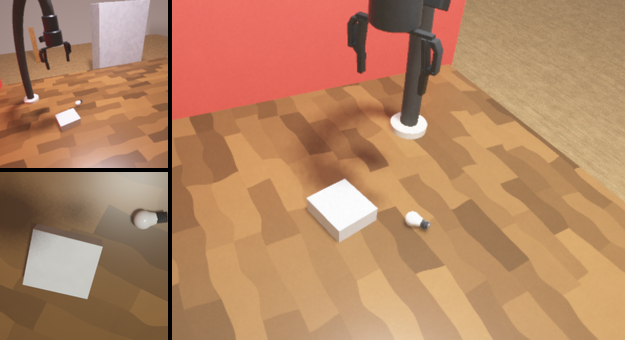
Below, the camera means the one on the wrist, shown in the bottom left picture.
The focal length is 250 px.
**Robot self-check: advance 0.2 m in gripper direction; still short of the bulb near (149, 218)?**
Yes.

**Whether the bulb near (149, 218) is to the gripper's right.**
Yes.

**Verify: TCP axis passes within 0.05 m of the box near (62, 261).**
No.

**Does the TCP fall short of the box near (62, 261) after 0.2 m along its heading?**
Yes.

